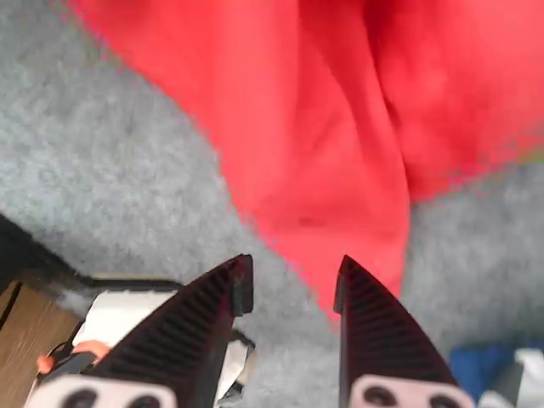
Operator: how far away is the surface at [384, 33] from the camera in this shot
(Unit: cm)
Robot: 13
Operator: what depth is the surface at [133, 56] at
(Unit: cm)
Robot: 14
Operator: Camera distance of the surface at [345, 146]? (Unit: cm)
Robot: 16
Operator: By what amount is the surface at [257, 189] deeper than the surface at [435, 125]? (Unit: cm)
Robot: 3
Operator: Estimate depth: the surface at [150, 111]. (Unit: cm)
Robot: 16
